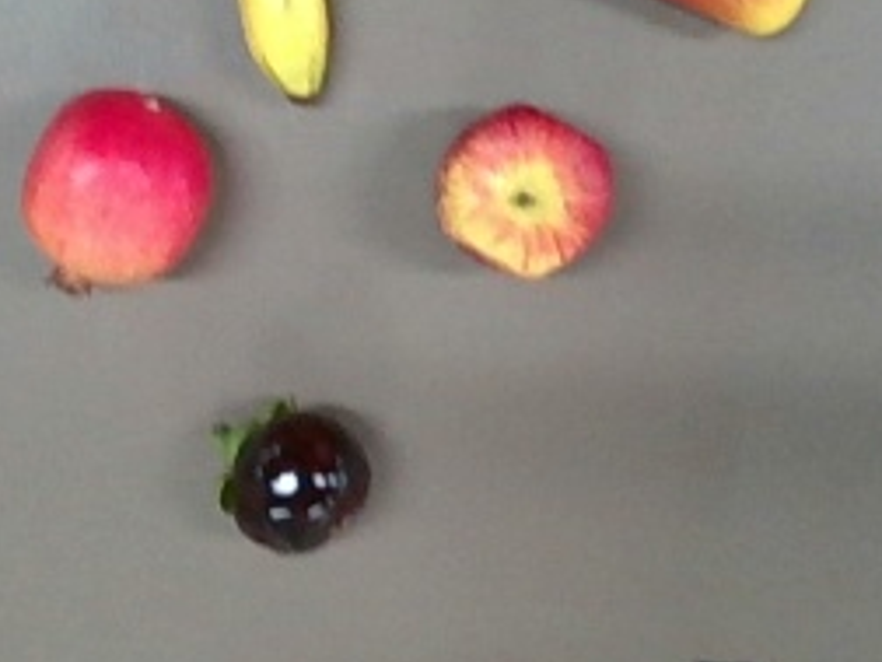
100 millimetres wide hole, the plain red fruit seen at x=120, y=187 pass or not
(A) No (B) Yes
B
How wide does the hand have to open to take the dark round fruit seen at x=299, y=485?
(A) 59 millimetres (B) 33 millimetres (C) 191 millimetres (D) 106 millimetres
A
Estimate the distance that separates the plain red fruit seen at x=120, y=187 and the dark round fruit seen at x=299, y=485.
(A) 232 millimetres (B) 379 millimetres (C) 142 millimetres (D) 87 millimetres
C
